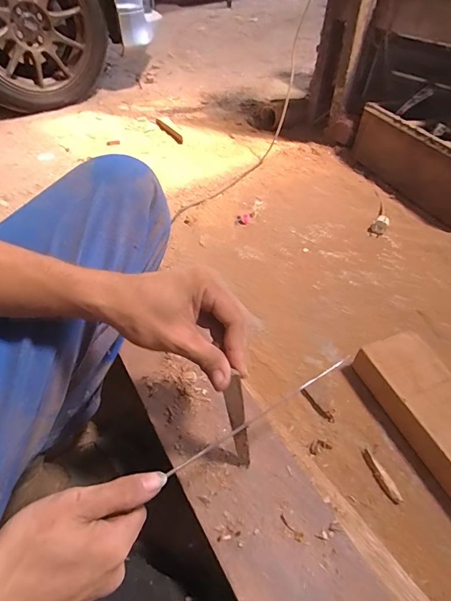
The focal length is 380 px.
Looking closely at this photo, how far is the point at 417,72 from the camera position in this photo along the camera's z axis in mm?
1296

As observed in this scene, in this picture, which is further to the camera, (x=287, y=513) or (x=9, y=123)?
(x=9, y=123)

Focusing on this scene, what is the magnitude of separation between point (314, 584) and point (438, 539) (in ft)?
0.968

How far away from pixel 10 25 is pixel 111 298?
181.2 cm

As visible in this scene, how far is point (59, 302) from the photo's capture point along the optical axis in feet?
0.945

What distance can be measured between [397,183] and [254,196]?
42.2cm

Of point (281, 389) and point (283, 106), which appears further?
point (283, 106)

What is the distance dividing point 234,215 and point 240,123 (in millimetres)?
671

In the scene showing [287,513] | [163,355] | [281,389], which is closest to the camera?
[287,513]

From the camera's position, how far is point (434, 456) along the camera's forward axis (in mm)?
536

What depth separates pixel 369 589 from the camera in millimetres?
316

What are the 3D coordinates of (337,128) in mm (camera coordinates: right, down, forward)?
(393, -604, 1318)

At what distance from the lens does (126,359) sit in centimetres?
46.8

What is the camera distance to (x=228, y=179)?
3.876 ft

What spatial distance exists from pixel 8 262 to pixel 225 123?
1.454m

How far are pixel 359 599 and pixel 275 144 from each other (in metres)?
1.323

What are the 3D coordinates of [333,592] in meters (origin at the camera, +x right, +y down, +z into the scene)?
(0.090, 0.243, 0.314)

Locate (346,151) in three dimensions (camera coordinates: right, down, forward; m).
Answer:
(0.409, -0.506, 1.277)

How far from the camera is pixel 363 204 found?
1059mm

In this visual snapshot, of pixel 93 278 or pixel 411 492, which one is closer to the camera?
pixel 93 278

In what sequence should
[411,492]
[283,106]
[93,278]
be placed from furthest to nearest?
[283,106]
[411,492]
[93,278]

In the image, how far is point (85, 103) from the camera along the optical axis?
5.903 feet

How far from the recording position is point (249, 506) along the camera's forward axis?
358mm
